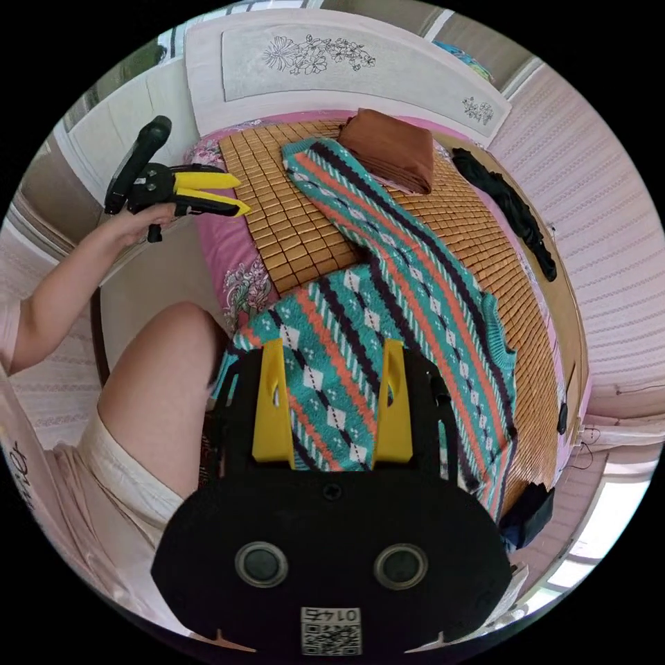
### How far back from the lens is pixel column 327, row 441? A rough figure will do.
Roughly 0.28 m.

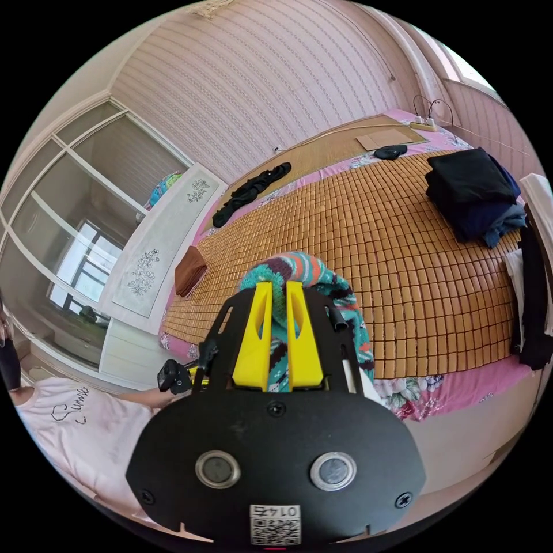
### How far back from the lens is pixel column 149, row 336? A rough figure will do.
Roughly 1.06 m.

